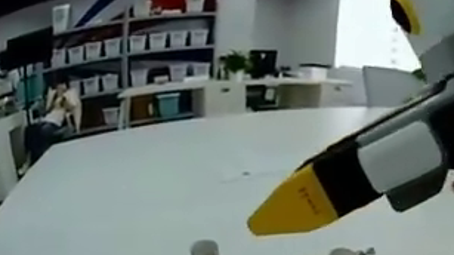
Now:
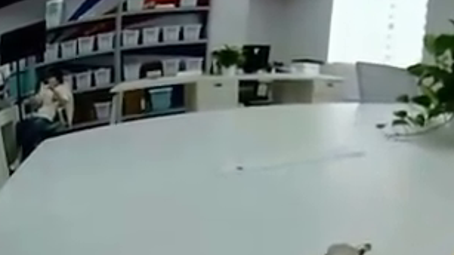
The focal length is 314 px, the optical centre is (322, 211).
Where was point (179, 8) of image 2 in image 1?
[186, 13]
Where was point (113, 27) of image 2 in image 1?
[120, 33]
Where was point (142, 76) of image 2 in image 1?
[150, 81]
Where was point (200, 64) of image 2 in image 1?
[207, 69]
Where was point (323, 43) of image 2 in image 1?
[329, 48]
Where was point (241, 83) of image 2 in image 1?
[249, 88]
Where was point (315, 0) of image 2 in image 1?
[321, 5]
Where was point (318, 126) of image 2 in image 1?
[325, 130]
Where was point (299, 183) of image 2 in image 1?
hidden
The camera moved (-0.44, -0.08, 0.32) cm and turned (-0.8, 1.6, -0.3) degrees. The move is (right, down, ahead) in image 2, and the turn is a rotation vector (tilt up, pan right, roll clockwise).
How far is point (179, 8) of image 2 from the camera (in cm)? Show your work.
Same point in image 1: (186, 13)
Lens distortion: too large to triangulate
Depth by eye ≈ 377.4 cm
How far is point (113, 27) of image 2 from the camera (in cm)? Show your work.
Same point in image 1: (120, 33)
Lens distortion: too large to triangulate
Depth by eye ≈ 342.0 cm
